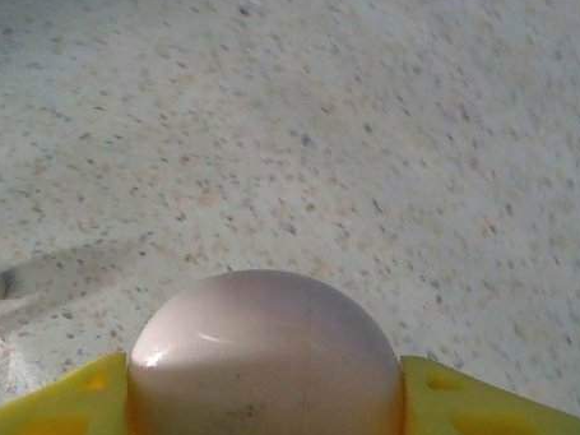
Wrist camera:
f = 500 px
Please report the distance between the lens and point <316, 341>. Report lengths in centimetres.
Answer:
8 cm.
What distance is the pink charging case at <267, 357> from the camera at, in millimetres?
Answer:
75 mm.
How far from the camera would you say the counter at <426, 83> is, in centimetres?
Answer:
22 cm.
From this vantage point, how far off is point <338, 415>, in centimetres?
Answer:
8 cm.
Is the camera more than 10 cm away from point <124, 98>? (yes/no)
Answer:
Yes.
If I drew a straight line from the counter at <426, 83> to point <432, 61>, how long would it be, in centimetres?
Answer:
1 cm.
